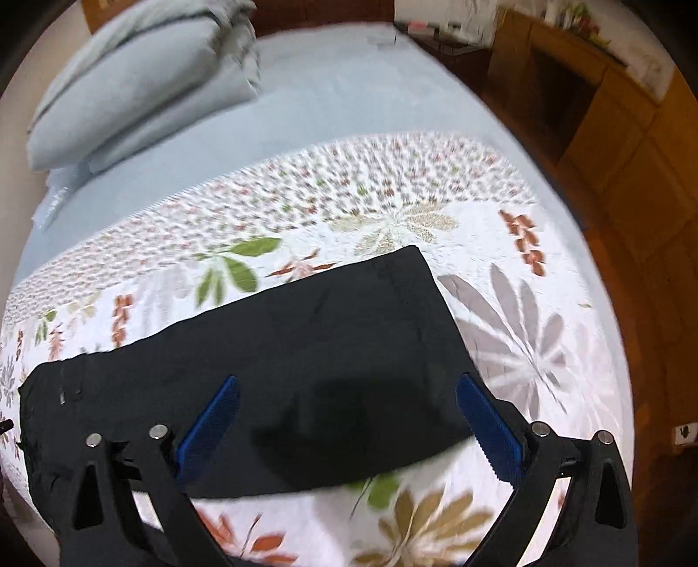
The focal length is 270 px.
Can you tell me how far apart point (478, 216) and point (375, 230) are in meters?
0.141

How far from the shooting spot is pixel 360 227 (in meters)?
0.313

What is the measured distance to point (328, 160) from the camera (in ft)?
1.211

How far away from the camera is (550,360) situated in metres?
0.229

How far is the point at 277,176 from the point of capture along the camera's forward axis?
368 millimetres

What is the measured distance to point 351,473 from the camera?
211mm

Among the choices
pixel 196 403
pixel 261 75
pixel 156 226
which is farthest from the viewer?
pixel 261 75

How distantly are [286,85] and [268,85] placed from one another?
0.213 ft

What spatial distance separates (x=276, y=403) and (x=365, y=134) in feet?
1.368

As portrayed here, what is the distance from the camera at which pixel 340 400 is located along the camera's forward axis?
0.778ft

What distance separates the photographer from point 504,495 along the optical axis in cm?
17.9

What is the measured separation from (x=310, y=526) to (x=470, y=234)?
0.371 metres

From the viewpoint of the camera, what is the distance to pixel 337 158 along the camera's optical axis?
0.369 metres

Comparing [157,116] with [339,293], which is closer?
[339,293]

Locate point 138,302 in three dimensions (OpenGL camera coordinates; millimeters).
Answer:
(-328, -7, -323)

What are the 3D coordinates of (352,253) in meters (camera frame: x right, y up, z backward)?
(0.004, 0.050, -0.301)

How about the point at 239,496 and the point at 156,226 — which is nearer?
the point at 239,496

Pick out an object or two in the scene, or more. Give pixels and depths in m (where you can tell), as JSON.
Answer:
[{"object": "light blue sheet", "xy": [327, 109], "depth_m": 0.439}, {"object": "pants", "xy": [306, 349], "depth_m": 0.258}, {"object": "folded blue duvet", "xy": [131, 78]}, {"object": "bedspread", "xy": [524, 327], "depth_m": 0.247}]
